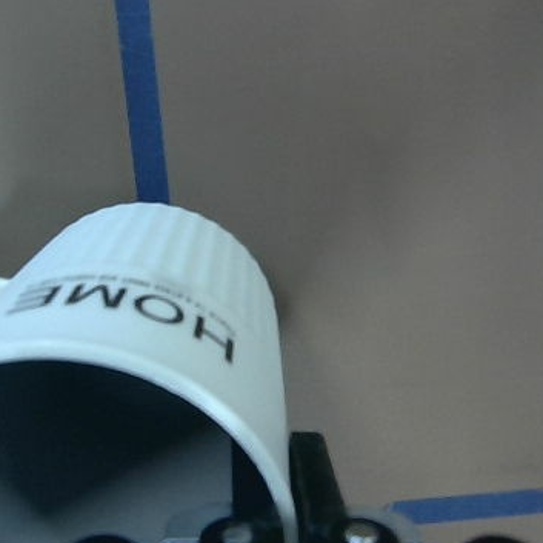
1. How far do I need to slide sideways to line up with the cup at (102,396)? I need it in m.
left by 0.050
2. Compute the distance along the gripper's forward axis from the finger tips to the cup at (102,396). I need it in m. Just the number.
0.063
